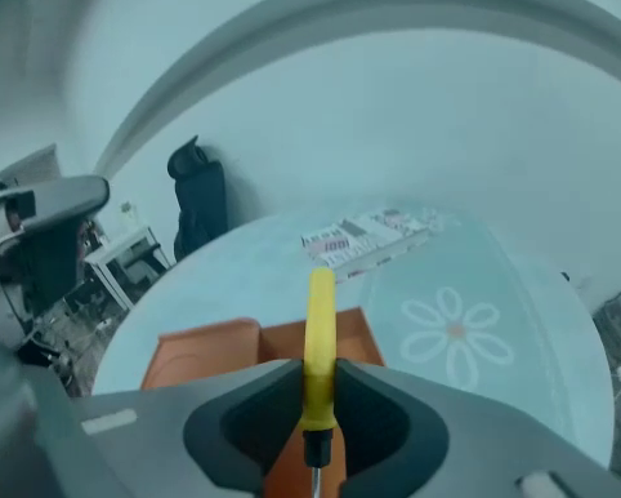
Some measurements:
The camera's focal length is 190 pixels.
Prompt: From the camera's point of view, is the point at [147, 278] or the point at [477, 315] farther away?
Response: the point at [147, 278]

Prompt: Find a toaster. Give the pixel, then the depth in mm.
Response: not in frame

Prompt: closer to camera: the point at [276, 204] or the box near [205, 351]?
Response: the box near [205, 351]

